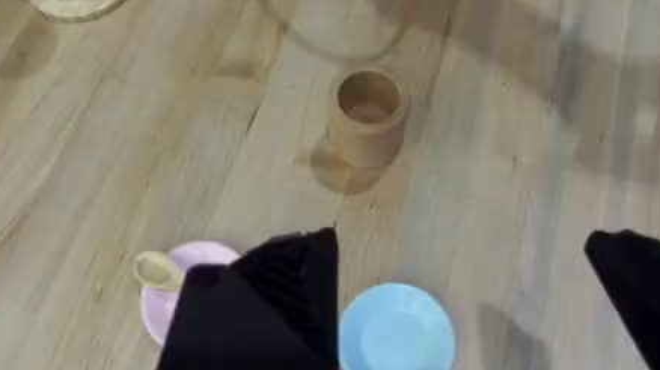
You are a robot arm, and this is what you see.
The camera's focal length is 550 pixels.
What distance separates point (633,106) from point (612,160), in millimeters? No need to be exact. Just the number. 55
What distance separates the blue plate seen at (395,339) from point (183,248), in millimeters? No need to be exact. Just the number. 162
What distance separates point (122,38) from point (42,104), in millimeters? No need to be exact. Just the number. 87
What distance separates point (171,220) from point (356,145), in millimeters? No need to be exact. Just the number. 150
